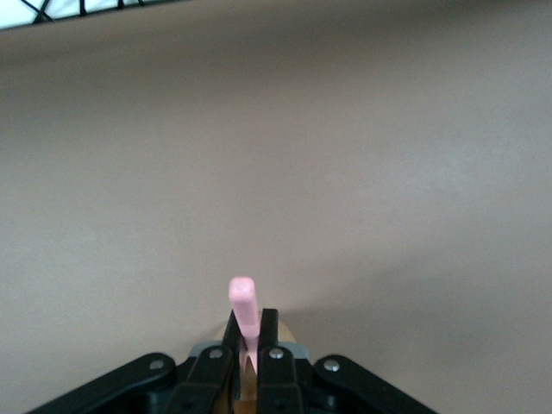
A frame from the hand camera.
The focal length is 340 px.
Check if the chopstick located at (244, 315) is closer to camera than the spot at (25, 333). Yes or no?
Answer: Yes
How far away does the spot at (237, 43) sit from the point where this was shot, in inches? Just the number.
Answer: 13.7
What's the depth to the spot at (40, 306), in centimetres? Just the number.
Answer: 30.6
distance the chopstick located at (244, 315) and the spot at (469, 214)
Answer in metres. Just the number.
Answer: 0.307
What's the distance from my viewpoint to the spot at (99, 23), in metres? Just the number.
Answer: 0.340
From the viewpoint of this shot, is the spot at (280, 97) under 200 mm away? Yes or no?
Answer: No
